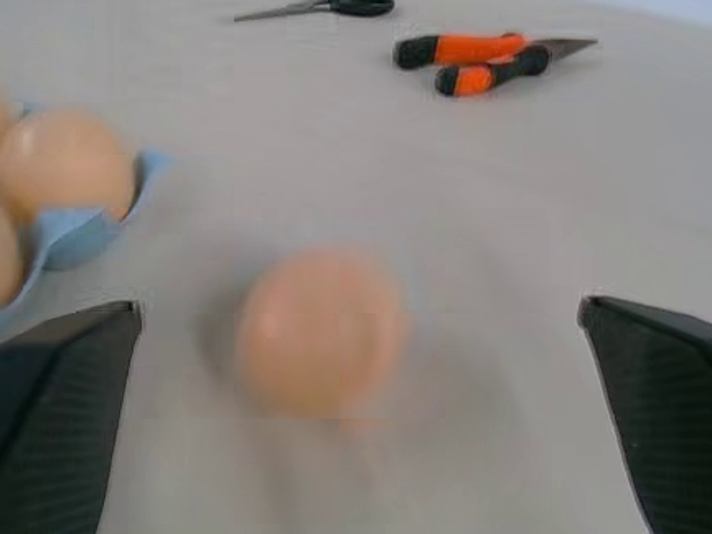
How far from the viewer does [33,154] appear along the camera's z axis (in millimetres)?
175

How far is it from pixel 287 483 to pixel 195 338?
5.0 cm

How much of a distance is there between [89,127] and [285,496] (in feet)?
0.395

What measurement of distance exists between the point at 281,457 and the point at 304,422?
0.41 inches

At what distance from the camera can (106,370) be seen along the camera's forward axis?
85 millimetres

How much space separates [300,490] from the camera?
0.136 metres

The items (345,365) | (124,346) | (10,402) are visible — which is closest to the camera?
(10,402)

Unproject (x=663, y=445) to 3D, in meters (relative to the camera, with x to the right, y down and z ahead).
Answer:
(0.038, 0.022, 0.082)

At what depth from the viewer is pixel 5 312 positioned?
15.5 cm

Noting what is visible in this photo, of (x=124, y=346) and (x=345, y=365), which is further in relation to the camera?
(x=345, y=365)

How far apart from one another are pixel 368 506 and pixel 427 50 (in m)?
0.287

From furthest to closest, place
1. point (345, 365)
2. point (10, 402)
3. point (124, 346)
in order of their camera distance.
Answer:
1. point (345, 365)
2. point (124, 346)
3. point (10, 402)

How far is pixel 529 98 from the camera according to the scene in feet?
1.162

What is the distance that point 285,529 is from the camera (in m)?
0.128

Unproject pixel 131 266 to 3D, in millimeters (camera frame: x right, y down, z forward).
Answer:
(-68, 0, 194)

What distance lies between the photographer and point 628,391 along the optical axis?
9.1 cm

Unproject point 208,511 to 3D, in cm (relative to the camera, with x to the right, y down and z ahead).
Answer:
(-3.0, 4.9, 12.8)

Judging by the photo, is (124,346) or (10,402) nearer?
(10,402)

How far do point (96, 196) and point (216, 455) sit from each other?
84 millimetres

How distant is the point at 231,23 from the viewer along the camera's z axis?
0.399 m

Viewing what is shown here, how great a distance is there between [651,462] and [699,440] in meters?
0.012

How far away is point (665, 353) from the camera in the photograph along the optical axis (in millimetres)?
81
